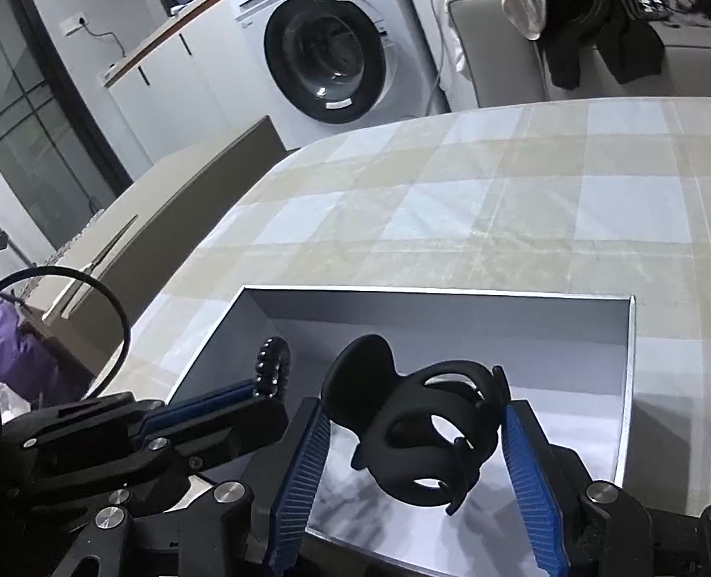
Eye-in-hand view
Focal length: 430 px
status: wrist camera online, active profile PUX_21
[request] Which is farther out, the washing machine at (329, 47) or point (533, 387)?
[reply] The washing machine at (329, 47).
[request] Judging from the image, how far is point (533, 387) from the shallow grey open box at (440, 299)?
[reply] 63 millimetres.
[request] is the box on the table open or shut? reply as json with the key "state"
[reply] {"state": "open"}
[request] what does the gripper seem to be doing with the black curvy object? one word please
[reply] grasping
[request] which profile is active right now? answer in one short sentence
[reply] the active profile is PUX_21.
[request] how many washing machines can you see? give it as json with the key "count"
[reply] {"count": 1}
